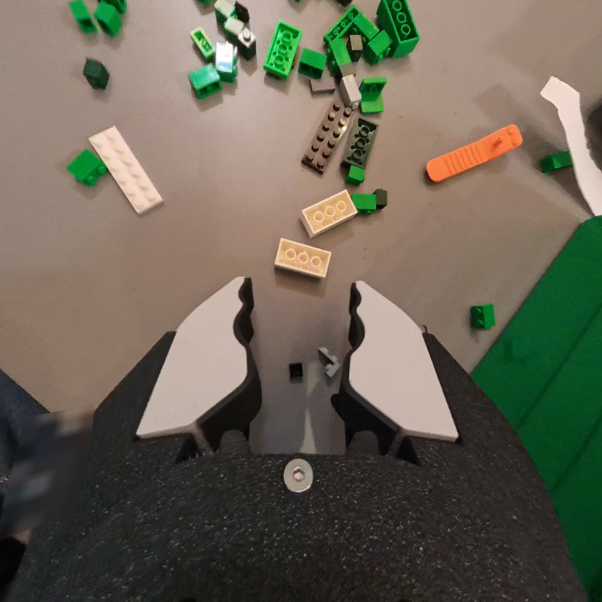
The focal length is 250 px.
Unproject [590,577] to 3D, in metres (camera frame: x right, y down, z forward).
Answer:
(0.088, 0.084, 0.077)

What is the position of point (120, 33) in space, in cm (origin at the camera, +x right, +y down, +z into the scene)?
(-10.7, -15.8, 15.0)

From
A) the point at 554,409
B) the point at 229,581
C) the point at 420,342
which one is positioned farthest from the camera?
the point at 554,409

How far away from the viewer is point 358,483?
4.8 cm

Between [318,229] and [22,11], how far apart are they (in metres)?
0.205

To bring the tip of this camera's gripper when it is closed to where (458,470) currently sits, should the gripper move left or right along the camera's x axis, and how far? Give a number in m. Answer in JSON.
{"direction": "right", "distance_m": 0.033}

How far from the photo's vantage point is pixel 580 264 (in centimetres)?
16.7

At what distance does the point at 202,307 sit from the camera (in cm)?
10.2

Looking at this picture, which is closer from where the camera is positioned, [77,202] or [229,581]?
[229,581]

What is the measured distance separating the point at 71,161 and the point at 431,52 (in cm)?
24.8

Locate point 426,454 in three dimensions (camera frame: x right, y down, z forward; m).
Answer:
(0.028, 0.034, 0.056)

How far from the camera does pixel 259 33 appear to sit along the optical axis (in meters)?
0.163

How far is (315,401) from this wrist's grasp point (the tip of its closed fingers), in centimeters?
7.8

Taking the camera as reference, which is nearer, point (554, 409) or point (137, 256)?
point (554, 409)

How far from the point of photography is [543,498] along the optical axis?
0.164ft

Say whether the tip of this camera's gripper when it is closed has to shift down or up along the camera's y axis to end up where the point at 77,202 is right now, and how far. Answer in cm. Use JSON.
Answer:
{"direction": "up", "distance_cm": 4.7}

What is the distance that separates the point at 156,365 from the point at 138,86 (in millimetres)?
174

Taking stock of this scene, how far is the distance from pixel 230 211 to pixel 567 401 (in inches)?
7.87

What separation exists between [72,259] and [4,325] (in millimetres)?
49

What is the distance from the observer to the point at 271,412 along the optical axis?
15.9 centimetres

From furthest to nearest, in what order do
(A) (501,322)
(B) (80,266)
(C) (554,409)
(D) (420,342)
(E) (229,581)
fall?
(A) (501,322) → (B) (80,266) → (C) (554,409) → (D) (420,342) → (E) (229,581)

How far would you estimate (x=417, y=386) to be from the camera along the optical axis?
0.235 ft

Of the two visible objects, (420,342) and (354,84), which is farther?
(354,84)

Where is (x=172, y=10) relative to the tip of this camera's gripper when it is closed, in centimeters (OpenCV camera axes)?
(-7.9, -16.8, 1.1)

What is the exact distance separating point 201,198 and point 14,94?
4.40 inches

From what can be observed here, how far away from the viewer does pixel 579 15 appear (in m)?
0.201

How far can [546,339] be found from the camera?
0.149 m
